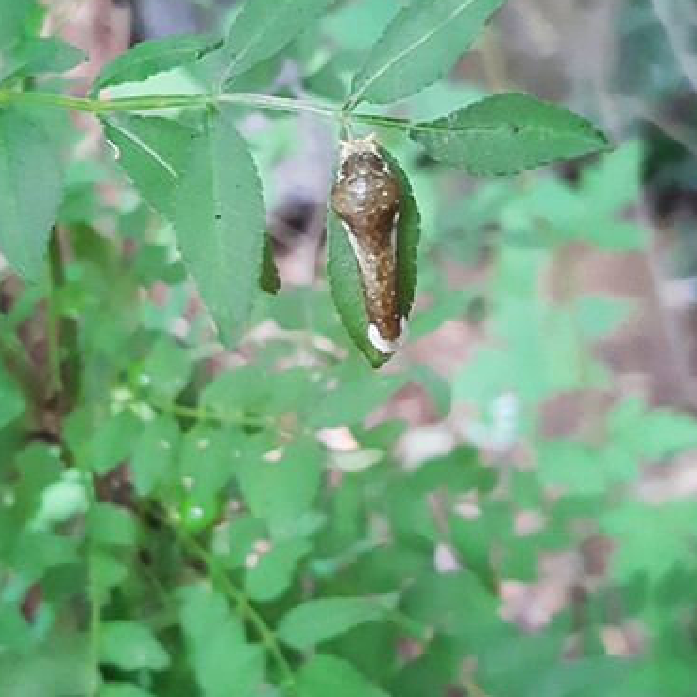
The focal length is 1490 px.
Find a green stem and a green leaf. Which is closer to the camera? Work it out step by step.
Green stem: pixel (233, 597), depth ~ 31.6 cm
Green leaf: pixel (221, 225), depth ~ 22.0 cm
Compare the depths: 22.0 < 31.6
Closer: green leaf
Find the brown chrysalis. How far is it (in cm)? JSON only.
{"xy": [373, 235], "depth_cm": 23.4}
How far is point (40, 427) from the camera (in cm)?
32.9
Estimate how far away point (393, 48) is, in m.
0.23
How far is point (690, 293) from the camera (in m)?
0.59
